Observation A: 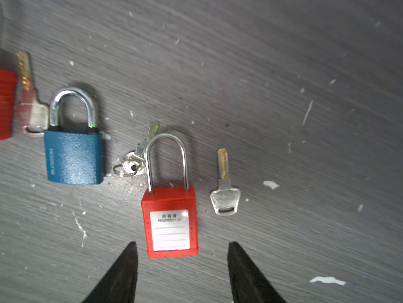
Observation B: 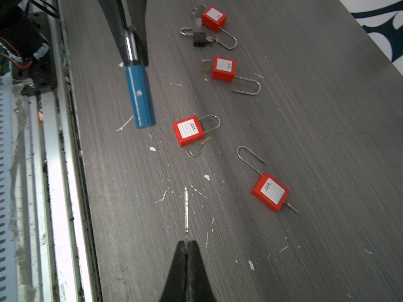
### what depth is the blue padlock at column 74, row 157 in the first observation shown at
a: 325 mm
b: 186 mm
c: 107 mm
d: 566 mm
c

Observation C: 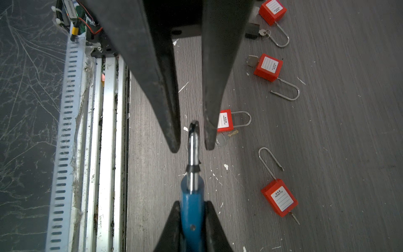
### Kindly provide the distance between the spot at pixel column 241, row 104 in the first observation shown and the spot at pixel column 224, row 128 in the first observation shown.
20 mm

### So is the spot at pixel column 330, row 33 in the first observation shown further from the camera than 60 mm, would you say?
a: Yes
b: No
a

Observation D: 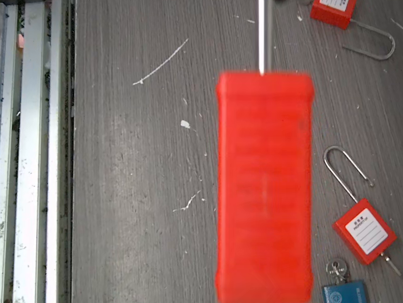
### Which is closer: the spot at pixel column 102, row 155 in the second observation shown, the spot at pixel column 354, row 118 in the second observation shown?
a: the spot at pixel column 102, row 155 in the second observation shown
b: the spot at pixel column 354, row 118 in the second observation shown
a

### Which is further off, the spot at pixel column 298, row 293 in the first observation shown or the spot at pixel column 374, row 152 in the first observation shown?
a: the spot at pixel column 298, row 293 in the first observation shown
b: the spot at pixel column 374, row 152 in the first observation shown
a

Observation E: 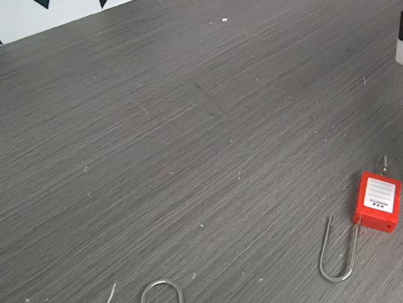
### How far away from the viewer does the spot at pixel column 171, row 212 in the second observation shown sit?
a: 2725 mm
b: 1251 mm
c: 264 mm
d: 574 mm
c

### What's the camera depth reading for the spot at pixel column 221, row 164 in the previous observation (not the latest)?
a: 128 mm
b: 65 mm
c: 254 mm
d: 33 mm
b

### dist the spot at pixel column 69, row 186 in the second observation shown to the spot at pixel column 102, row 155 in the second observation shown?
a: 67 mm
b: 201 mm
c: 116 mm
a

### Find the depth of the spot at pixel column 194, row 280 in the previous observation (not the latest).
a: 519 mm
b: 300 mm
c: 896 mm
b

